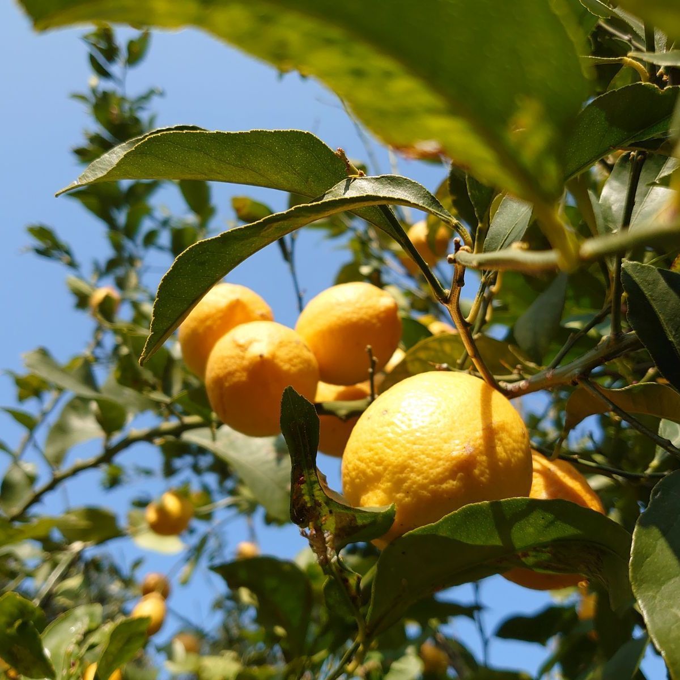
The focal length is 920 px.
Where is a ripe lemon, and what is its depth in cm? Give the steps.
Location: (436, 450)
Edge pixels: (342, 473), (524, 427)
Apparent size = √((524 − 342)² + (473 − 427)²) = 188 px
Physical size ≈ 6.9 cm
Depth = focal length × physical size / apparent size = 920 × 6.9 / 188 = 33.8 cm
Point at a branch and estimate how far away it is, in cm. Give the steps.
Location: (110, 455)
Edge pixels: (8, 516), (197, 415)
Apparent size = √((197 − 8)² + (516 − 415)²) = 214 px
Physical size ≈ 14.8 cm
Depth = focal length × physical size / apparent size = 920 × 14.8 / 214 = 63.6 cm
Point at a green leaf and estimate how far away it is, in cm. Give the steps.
Location: (266, 232)
Edge pixels: (157, 297), (411, 180)
Apparent size = √((411 − 157)² + (297 − 180)²) = 280 px
Physical size ≈ 9.2 cm
Depth = focal length × physical size / apparent size = 920 × 9.2 / 280 = 30.2 cm
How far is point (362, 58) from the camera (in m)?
0.201
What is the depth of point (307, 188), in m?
0.330
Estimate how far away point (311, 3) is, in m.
0.198
